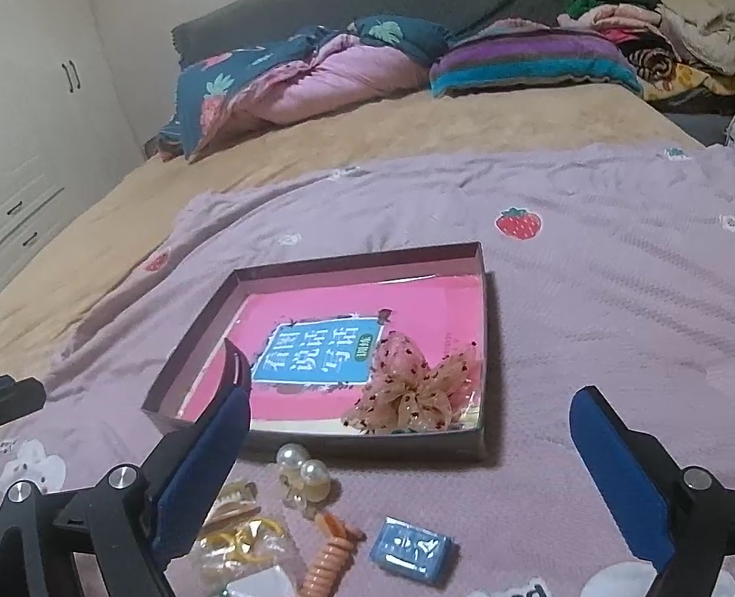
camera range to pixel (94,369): 47.3 centimeters
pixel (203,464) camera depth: 8.5 centimeters
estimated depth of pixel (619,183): 49.1 centimeters
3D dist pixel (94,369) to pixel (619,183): 77.0 centimeters
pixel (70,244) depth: 106.1 centimeters
